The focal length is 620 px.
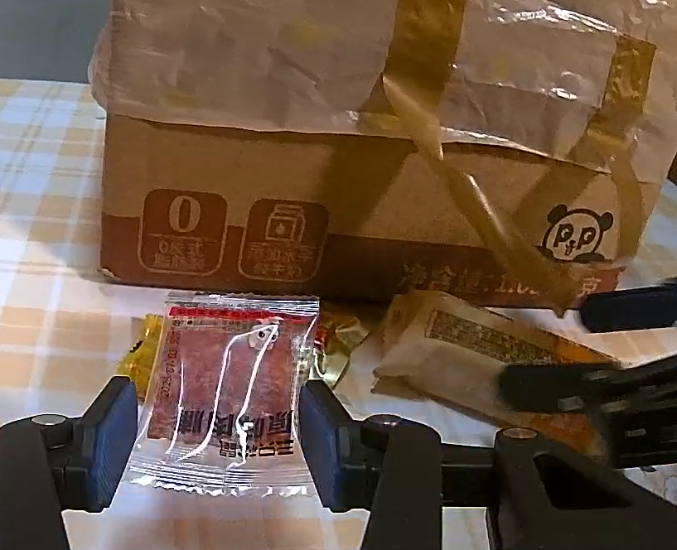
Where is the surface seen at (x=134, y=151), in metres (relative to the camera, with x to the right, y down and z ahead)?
(-0.079, -0.049, 0.232)

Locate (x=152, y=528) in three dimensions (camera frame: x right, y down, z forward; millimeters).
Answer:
(-57, 82, 182)

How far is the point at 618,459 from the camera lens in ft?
0.590

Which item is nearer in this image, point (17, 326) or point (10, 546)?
point (10, 546)

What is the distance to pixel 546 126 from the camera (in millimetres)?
267

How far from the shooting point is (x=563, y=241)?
12.34 inches

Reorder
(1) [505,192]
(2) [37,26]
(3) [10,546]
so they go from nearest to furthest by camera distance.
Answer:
(3) [10,546]
(1) [505,192]
(2) [37,26]

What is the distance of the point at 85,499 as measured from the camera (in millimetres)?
90

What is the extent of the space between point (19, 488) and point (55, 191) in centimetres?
29.1

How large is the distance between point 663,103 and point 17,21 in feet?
3.877

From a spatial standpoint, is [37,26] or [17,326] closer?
[17,326]

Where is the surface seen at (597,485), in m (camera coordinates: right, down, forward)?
(0.040, 0.031, 0.084)

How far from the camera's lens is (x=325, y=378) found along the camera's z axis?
0.258 metres

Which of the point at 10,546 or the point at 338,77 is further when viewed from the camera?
the point at 338,77

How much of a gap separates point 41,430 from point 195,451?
6.4 centimetres

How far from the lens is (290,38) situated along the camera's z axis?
8.59 inches

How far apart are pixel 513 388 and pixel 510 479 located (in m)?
0.129

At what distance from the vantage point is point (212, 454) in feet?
0.498

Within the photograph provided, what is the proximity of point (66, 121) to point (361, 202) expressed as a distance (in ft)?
0.857

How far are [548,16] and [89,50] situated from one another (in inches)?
50.23

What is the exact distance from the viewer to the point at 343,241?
280 millimetres

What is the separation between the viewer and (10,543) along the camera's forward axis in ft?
0.200

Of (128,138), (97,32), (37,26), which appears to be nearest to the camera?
(128,138)
